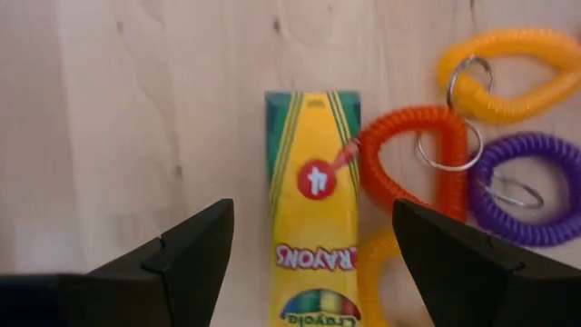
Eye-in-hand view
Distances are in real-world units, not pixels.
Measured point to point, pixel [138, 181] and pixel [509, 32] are seventeen centimetres apart.
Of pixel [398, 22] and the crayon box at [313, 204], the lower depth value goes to the crayon box at [313, 204].
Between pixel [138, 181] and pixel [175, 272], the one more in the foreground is pixel [175, 272].
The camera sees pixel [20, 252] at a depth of thirteen centimetres.
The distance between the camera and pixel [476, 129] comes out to twelve centimetres.
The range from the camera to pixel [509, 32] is thirteen centimetres.
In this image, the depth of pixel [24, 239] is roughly thirteen centimetres.
